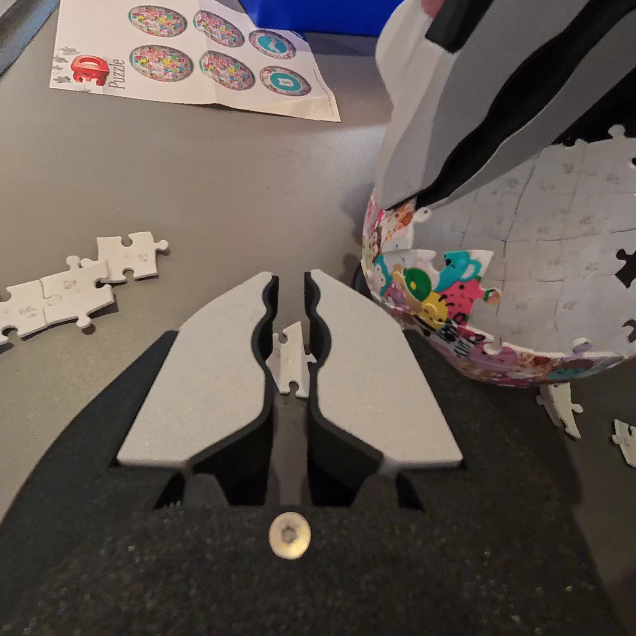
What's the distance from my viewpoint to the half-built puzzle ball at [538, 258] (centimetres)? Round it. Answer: 21 centimetres
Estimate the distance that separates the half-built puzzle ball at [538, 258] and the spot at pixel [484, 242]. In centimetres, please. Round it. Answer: 3 centimetres
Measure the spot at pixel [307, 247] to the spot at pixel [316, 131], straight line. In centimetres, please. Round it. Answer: 12 centimetres
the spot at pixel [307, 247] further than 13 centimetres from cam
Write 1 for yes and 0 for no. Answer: 1
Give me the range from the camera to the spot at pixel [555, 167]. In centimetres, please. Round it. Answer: 18 centimetres
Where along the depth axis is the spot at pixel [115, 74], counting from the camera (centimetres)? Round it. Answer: 22 centimetres
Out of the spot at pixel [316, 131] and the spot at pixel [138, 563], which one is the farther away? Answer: The spot at pixel [316, 131]
